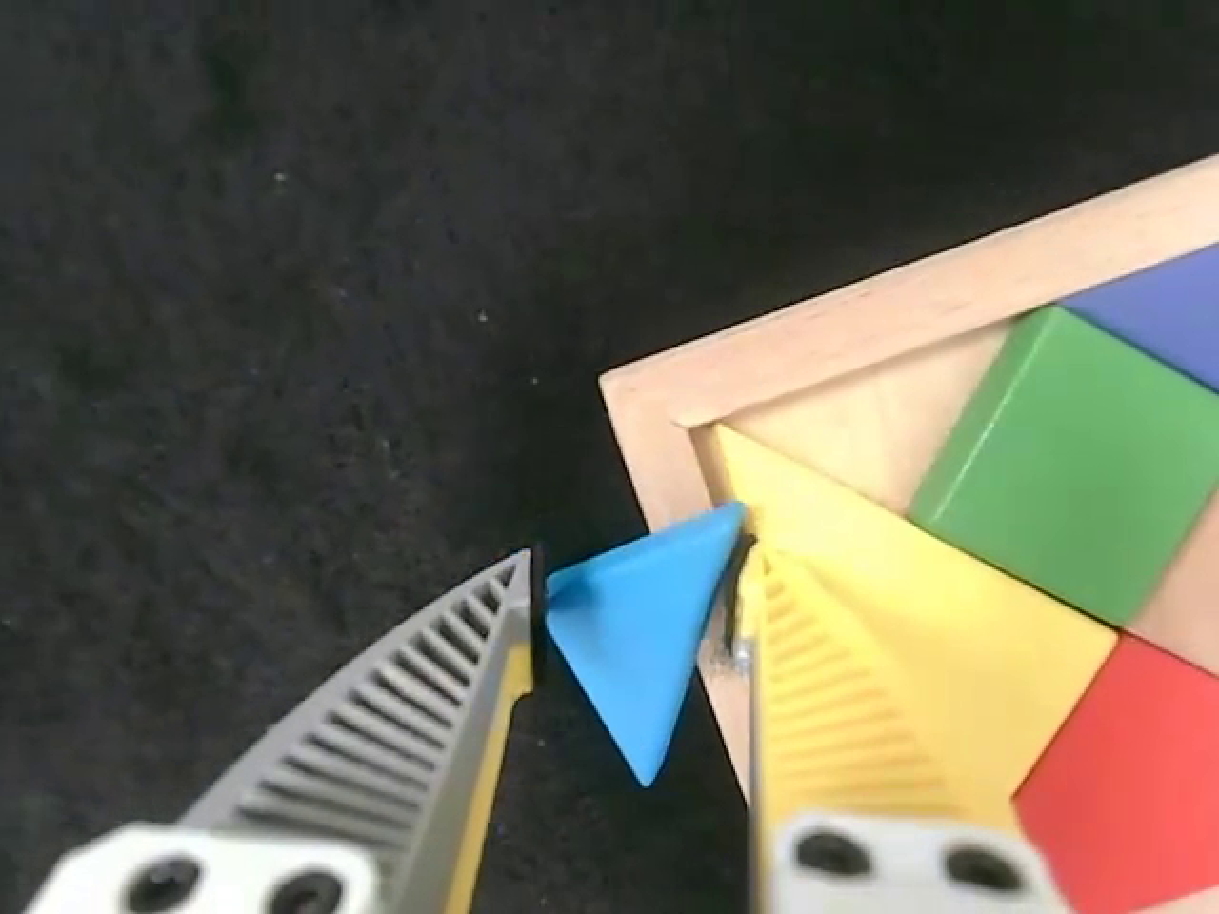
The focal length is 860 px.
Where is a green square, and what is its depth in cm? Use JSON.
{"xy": [1073, 476], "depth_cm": 13.1}
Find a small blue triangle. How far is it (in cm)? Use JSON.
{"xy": [629, 610], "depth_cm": 12.5}
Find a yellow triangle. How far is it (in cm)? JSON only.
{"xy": [997, 657], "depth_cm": 14.1}
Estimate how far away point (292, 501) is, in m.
0.135
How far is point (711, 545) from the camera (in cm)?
12.1
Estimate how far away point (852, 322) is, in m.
0.129
